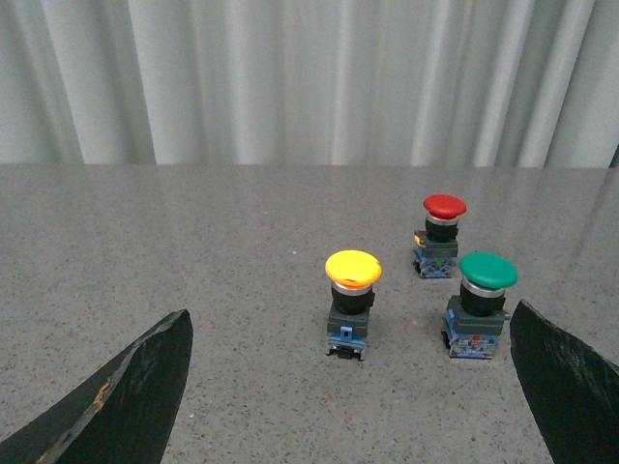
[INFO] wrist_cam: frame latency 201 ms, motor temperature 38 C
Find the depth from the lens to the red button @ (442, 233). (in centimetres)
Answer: Depth: 35.5 cm.
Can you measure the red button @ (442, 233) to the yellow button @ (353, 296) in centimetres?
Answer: They're about 13.9 cm apart.
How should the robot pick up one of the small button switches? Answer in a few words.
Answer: Grip the body, not the cap.
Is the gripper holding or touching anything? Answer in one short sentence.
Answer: No, the gripper is open and holds nothing.
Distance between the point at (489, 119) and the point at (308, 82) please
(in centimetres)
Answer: It comes to 30.6 cm.
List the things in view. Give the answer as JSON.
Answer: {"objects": ["yellow push button", "red push button", "green push button", "grey speckled surface", "pale curtain or ridged backdrop", "two black gripper fingers"]}
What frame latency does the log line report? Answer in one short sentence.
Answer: The frame latency is 201 ms.
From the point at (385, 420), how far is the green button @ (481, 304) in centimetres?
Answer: I'd say 10.3 cm.
